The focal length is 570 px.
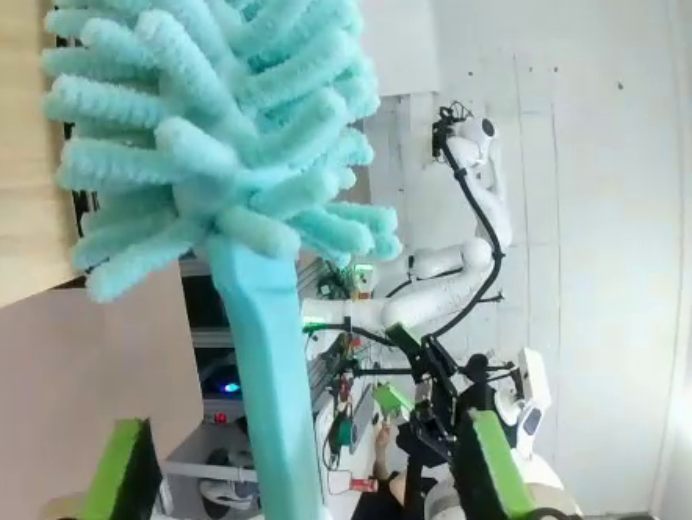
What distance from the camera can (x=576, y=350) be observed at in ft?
10.79

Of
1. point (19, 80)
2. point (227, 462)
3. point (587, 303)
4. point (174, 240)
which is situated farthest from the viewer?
point (587, 303)

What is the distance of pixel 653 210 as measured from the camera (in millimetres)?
2955

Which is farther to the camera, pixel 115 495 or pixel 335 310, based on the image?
pixel 335 310

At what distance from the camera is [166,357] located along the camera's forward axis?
87.9 cm

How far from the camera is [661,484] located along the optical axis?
131.06 inches

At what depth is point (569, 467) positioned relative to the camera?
3513 mm

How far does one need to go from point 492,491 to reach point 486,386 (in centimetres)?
51.8

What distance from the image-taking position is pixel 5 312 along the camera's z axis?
21.98 inches

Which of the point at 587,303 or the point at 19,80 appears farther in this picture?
the point at 587,303

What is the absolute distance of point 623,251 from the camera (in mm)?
3060

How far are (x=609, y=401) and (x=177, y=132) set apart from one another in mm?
3753

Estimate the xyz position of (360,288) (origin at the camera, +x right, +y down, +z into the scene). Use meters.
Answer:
(0.059, 0.112, 2.212)

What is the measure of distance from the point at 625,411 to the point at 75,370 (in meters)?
3.50

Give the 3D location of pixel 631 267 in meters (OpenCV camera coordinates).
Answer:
(1.689, 0.029, 3.069)

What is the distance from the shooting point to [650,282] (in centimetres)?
305.3

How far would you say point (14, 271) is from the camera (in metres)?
0.19

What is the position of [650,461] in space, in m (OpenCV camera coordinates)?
(2.102, 1.335, 3.325)

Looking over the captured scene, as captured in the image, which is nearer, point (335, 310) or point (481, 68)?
point (335, 310)

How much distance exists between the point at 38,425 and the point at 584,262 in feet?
10.20

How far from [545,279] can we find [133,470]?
3353mm

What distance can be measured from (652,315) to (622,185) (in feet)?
2.65

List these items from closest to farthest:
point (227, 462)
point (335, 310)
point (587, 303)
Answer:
point (335, 310) → point (227, 462) → point (587, 303)
